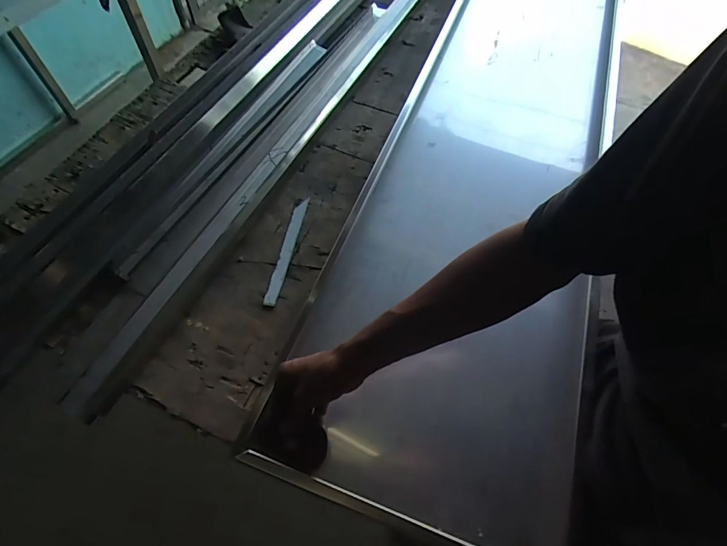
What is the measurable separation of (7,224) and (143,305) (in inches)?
12.14

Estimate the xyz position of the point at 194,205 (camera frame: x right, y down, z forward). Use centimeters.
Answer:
(-28.5, -11.4, 66.0)

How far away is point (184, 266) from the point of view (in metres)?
0.622

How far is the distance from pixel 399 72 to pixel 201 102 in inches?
17.72

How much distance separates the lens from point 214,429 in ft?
1.694

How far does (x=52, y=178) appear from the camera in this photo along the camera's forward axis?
71.0 cm

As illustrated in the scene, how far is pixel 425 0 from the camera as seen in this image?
1036 mm

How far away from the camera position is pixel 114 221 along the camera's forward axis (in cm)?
65.5

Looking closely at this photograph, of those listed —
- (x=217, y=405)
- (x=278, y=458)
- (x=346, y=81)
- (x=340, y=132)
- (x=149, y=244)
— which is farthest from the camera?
(x=346, y=81)

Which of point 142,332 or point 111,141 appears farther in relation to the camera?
point 111,141

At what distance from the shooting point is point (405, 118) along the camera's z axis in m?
0.779

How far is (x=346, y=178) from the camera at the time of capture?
74.4 cm

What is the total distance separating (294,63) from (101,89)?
1761mm

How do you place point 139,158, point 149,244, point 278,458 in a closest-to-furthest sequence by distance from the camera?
point 278,458
point 149,244
point 139,158

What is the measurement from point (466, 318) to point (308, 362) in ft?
0.613

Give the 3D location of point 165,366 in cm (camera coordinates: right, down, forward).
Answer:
(-28.0, 13.2, 55.5)

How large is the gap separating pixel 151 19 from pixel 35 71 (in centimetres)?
78.2

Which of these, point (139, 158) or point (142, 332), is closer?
point (142, 332)

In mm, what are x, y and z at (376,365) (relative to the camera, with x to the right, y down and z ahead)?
(16, 107, 452)

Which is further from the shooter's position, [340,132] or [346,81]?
[346,81]

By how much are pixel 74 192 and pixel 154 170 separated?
160 millimetres

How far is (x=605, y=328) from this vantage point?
59.7 centimetres

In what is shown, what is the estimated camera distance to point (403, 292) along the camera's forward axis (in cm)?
63.9
